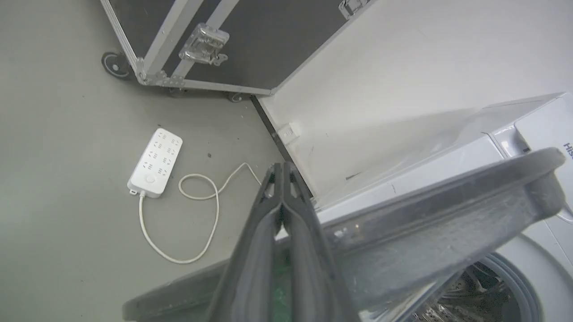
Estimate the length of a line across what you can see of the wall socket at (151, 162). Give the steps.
Physical size ≈ 9.9 cm
Endpoints: (141, 157), (170, 173)
Size in the image = √((170 − 141)² + (173 − 157)²) = 33 px
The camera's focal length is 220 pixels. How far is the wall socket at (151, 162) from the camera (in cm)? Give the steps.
Distance from the camera = focal length × physical size ÷ size in the image = 220 × 9.9 ÷ 33 = 66.0 cm
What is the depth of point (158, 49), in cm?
63.8
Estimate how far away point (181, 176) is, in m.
0.75
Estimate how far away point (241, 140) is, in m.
1.09
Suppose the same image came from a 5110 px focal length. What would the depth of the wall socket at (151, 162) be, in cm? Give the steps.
Distance from the camera = focal length × physical size ÷ size in the image = 5110 × 9.9 ÷ 33 = 1533.0 cm
